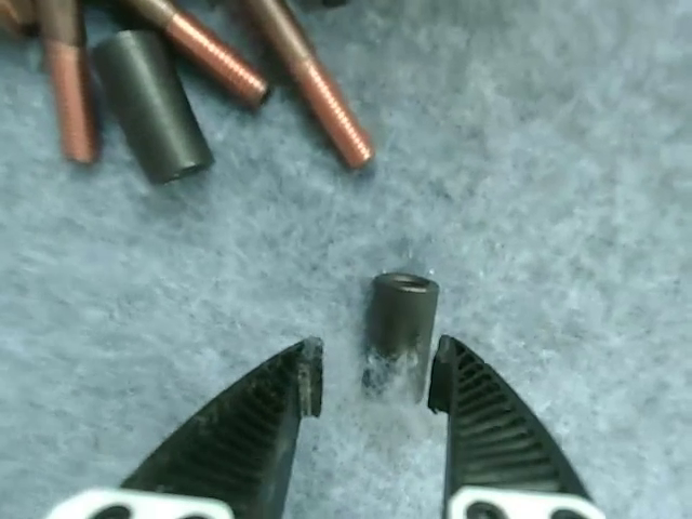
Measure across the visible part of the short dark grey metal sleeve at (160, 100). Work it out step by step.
Actual size ≈ 1.7 cm
Endpoints: (118, 119), (184, 90)
Apparent size = sqrt((184 - 118)^2 + (119 - 90)^2) = 72 px
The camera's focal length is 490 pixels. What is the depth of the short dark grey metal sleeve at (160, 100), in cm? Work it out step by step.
Distance from the camera = focal length * actual size / apparent size = 490 * 1.7 / 72 = 11.6 cm
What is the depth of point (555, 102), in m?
0.131
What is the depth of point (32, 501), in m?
0.155
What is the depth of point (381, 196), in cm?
13.6
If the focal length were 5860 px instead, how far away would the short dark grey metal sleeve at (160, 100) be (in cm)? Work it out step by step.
Distance from the camera = focal length * actual size / apparent size = 5860 * 1.7 / 72 = 138.4 cm
